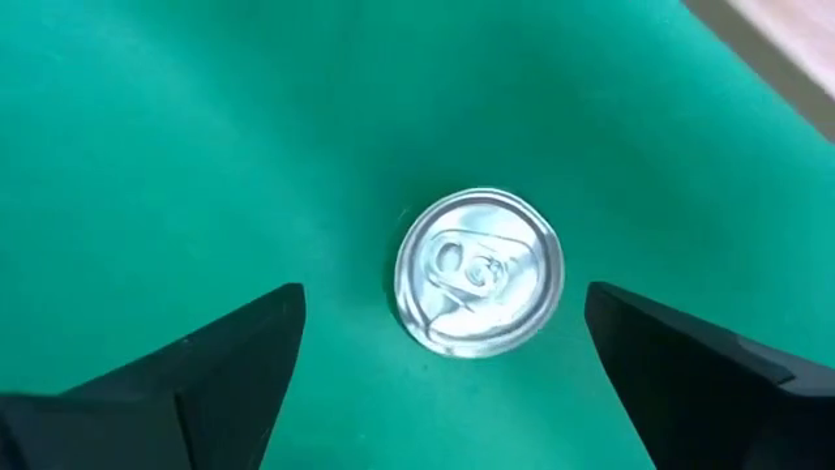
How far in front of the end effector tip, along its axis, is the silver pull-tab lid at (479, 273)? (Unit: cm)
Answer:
2.7 centimetres
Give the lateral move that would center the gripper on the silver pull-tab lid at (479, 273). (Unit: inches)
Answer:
0.4 inches to the right
